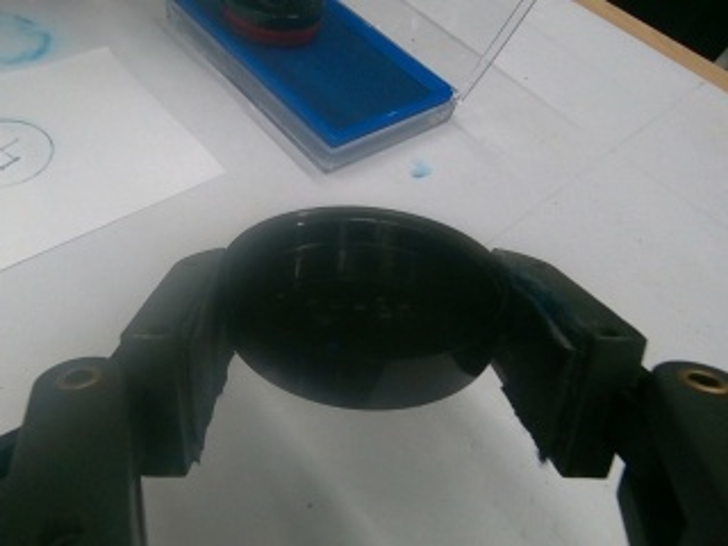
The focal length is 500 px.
the surface at 212,280 observed depth:
8.5 centimeters
the surface at 581,280 depth value:
21.9 centimeters
depth to the surface at 230,417:
14.5 centimeters
the surface at 531,396 depth from viewpoint:
8.6 centimeters
nearer the camera, the surface at 510,155 or the surface at 704,381:
the surface at 704,381
est. distance the surface at 553,226 to the surface at 704,381:
17.3 centimeters
real distance the surface at 531,396 to the surface at 230,417:
9.2 centimeters
the surface at 553,226 depth estimate:
23.5 centimeters
